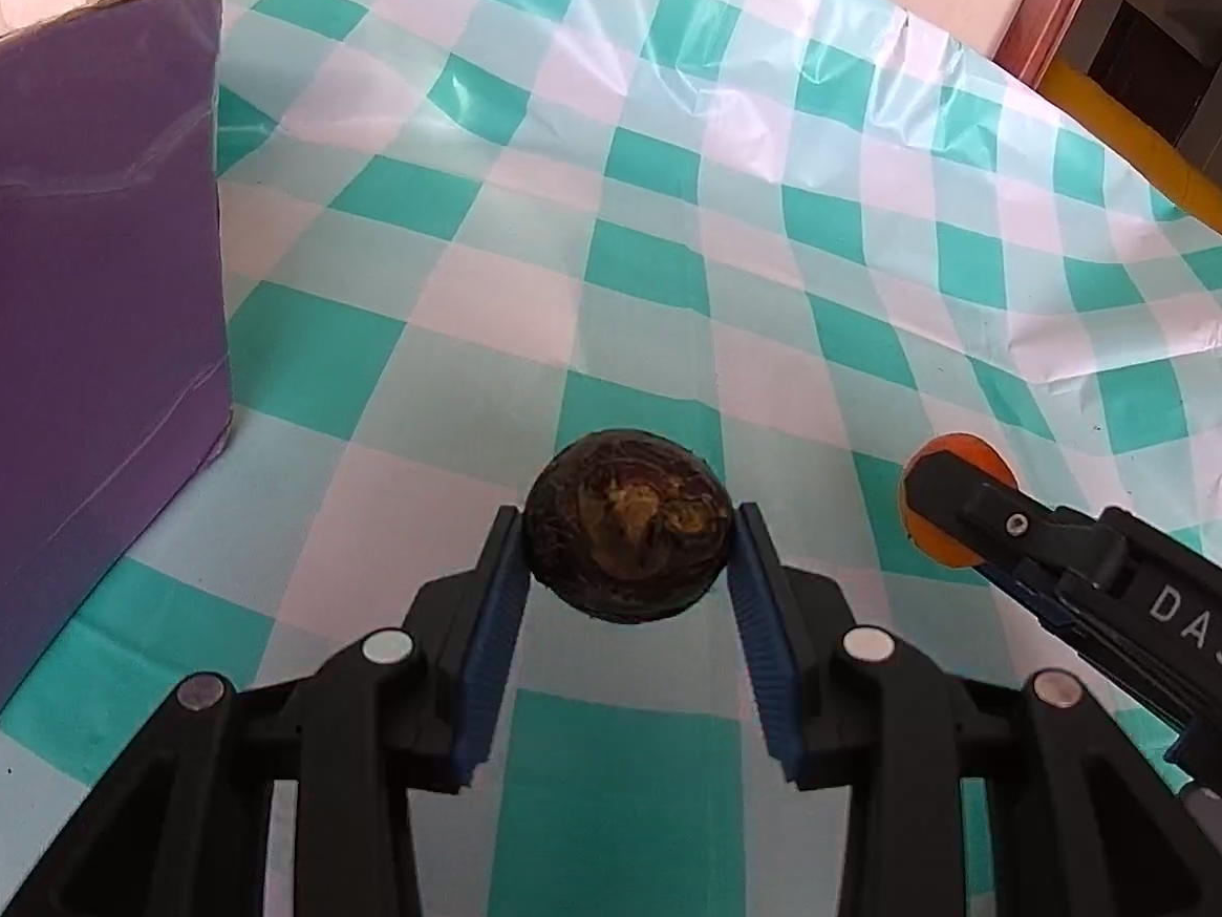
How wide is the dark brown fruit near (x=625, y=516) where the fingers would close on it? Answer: approximately 37 mm
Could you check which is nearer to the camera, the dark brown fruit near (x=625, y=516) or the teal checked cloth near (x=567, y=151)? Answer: the dark brown fruit
